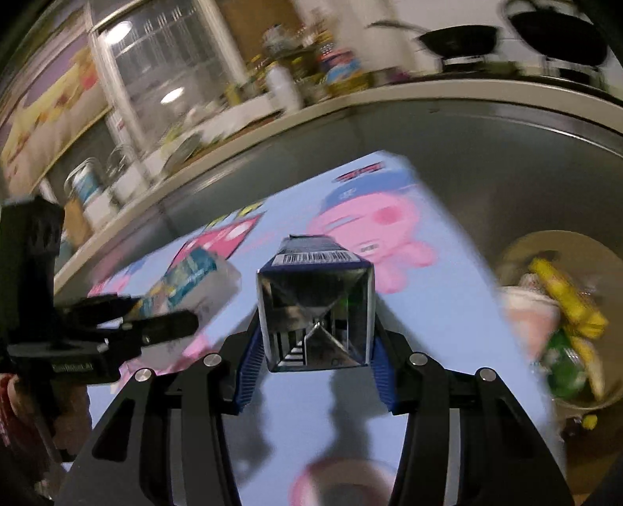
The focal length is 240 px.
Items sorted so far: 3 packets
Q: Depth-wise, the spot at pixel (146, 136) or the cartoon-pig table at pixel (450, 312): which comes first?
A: the cartoon-pig table at pixel (450, 312)
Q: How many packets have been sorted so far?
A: 3 packets
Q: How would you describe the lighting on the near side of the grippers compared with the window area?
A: Dark and shadowy
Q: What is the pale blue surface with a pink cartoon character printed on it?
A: It is a tabletop decorated with a cartoon pig.
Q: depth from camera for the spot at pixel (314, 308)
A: 91mm
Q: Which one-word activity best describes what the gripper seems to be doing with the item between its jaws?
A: Grasping
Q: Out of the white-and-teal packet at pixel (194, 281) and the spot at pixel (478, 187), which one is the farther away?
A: the spot at pixel (478, 187)
